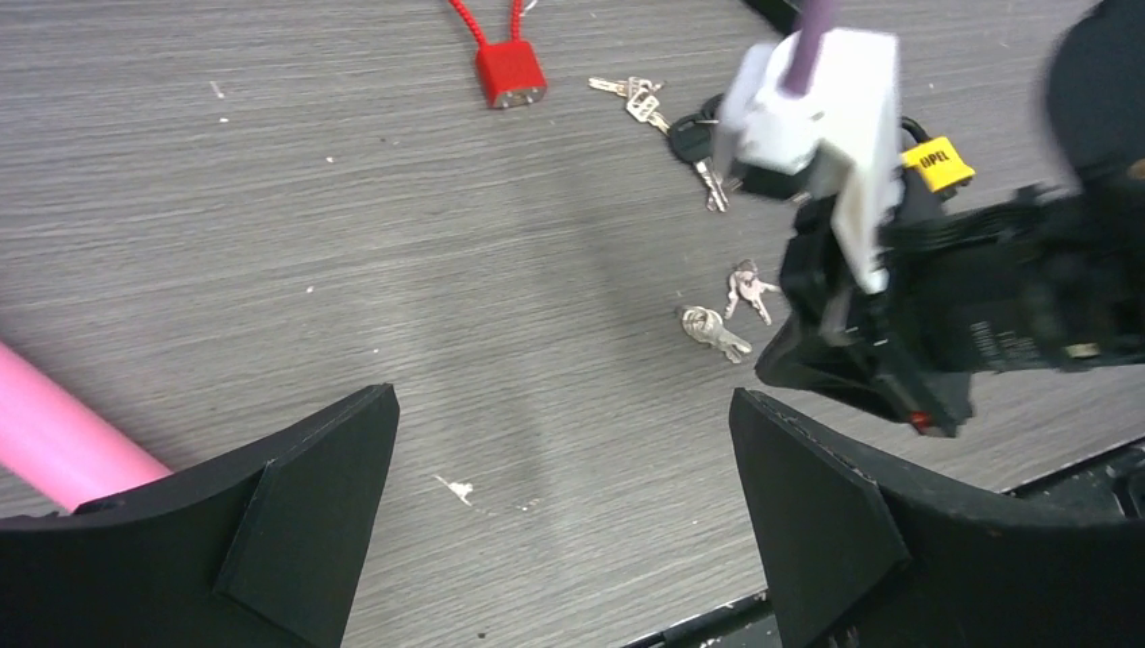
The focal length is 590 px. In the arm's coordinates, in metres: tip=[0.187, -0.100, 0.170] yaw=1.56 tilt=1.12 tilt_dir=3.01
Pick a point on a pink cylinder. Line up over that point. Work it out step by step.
Pink cylinder: at (65, 451)
Where the gripper would land: (488, 430)
Gap right in the picture ≈ -0.174 m
Gap up in the picture ≈ -0.012 m
Picture right, in the arm's axes = (cos(yaw), sin(yaw)) = (cos(1.56), sin(1.56)) = (0.011, 1.000)
Picture up, in the arm's axes = (-sin(yaw), cos(yaw)) = (-1.000, 0.011)
Move = gap right × picture right + gap up × picture up = -0.174 × (0.011, 1.000) + (-0.012) × (-1.000, 0.011) = (0.010, -0.174) m
Target = tip + move = (0.187, -0.100) + (0.010, -0.174) = (0.197, -0.274) m
Length of the move = √(0.010² + (-0.174)²) = 0.174 m
Lined up already (within 0.02 m)? 0.174 ≥ 0.02, so no
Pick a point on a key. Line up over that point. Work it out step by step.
Key: at (689, 135)
Where the gripper would land: (488, 430)
Gap right in the picture ≈ 0.117 m
Gap up in the picture ≈ 0.183 m
Picture right, in the arm's axes = (cos(yaw), sin(yaw)) = (cos(1.56), sin(1.56)) = (0.011, 1.000)
Picture up, in the arm's axes = (-sin(yaw), cos(yaw)) = (-1.000, 0.011)
Move = gap right × picture right + gap up × picture up = 0.117 × (0.011, 1.000) + 0.183 × (-1.000, 0.011) = (-0.182, 0.119) m
Target = tip + move = (0.187, -0.100) + (-0.182, 0.119) = (0.005, 0.019) m
Length of the move = √((-0.182)² + 0.119²) = 0.217 m
Lined up already (within 0.02 m)? 0.217 ≥ 0.02, so no
